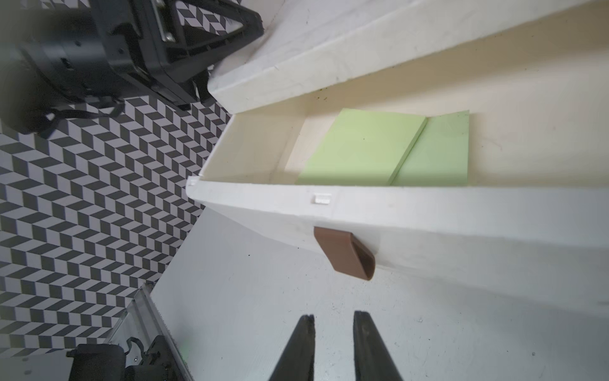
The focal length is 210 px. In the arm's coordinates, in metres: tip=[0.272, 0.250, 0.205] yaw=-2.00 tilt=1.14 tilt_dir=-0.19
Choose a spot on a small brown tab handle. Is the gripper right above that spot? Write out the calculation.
Small brown tab handle: at (350, 256)
Going straight down, the gripper lands at: (400, 344)
Error right in the image: about 0.015 m (measured parallel to the ground, though from here the point appears left of the landing spot)
Error up in the image: about 0.025 m
Image right, in the arm's axes = (cos(yaw), sin(yaw)) = (cos(-2.00), sin(-2.00)) = (-0.416, -0.909)
Image up, in the arm's axes = (-sin(yaw), cos(yaw)) = (0.909, -0.416)
Move = error right * image right + error up * image up = 0.015 * (-0.416, -0.909) + 0.025 * (0.909, -0.416) = (0.016, -0.024) m
Goal = tip + move = (0.272, 0.250) + (0.016, -0.024) = (0.288, 0.226) m
Length of the move = sqrt(0.016^2 + (-0.024)^2) = 0.029 m
Lined up (within 0.02 m)? 0.029 >= 0.02, so no
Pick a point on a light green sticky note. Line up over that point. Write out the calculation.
Light green sticky note: at (434, 165)
Going straight down, the gripper lands at: (400, 344)
Error right in the image: about 0.066 m
Error up in the image: about 0.077 m
Image right, in the arm's axes = (cos(yaw), sin(yaw)) = (cos(-2.00), sin(-2.00)) = (-0.416, -0.909)
Image up, in the arm's axes = (-sin(yaw), cos(yaw)) = (0.909, -0.416)
Move = error right * image right + error up * image up = 0.066 * (-0.416, -0.909) + 0.077 * (0.909, -0.416) = (0.043, -0.092) m
Goal = tip + move = (0.272, 0.250) + (0.043, -0.092) = (0.315, 0.158) m
Length of the move = sqrt(0.043^2 + (-0.092)^2) = 0.102 m
Lined up before moving (within 0.02 m)? 0.102 >= 0.02, so no
